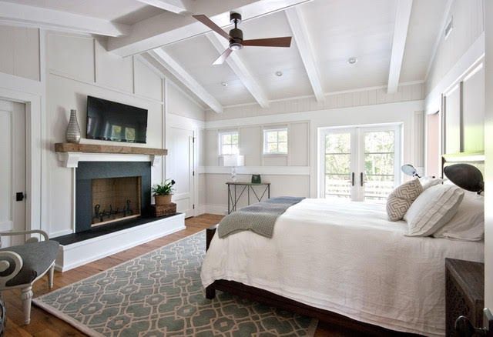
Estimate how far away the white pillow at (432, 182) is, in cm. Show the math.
Opposite edges: (422, 187), (442, 179)
Actual size ≈ 20.4 cm
Size in the image = sqrt((442 - 422)^2 + (187 - 179)^2) = 22 px
Focal length ≈ 260 px
Distance from the camera = focal length * actual size / size in the image = 260 * 20.4 / 22 = 241.1 cm
